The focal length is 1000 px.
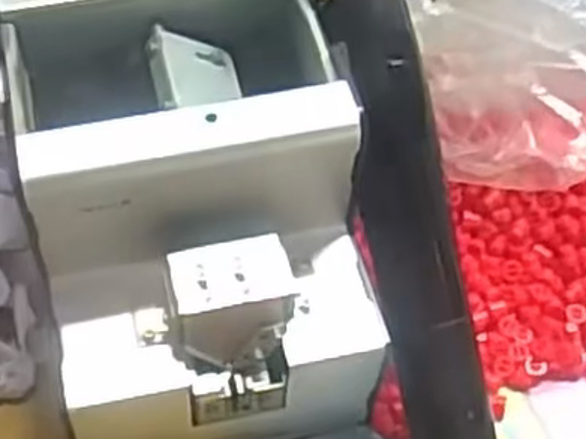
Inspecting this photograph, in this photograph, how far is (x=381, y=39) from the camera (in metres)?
0.399

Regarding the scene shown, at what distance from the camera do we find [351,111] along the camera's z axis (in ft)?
1.195

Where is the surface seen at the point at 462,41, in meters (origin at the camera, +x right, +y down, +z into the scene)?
(0.078, -0.083, 0.464)

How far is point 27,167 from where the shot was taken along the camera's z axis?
34.2cm

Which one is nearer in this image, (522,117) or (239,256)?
(239,256)

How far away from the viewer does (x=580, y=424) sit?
17.96 inches

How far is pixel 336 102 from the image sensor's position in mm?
366

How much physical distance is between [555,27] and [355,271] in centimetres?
14.6

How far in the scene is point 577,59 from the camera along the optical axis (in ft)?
1.419

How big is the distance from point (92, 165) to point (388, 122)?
122 millimetres

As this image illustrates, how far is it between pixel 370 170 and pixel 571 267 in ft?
0.447

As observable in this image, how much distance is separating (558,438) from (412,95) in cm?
17.0

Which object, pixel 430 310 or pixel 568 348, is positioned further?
pixel 568 348

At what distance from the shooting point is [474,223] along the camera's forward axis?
48.5cm

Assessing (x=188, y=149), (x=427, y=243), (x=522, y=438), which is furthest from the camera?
(x=522, y=438)

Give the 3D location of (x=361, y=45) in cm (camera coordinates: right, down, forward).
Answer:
(2.8, -7.0, 40.1)

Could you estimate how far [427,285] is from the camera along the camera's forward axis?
0.399 metres

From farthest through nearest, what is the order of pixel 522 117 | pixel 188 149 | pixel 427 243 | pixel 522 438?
1. pixel 522 117
2. pixel 522 438
3. pixel 427 243
4. pixel 188 149

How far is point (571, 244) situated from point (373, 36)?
15.8cm

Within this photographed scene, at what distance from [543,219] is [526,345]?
0.064 metres

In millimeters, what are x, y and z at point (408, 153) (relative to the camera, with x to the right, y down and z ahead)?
(46, -26, 399)

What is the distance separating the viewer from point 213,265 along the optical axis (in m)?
0.374

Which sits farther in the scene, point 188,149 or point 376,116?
point 376,116
